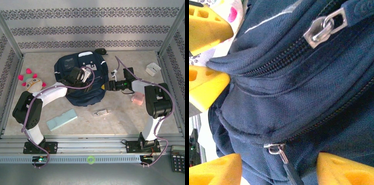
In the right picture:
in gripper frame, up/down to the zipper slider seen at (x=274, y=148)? 7 mm up
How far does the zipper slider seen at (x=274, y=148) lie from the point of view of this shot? approximately 93 mm
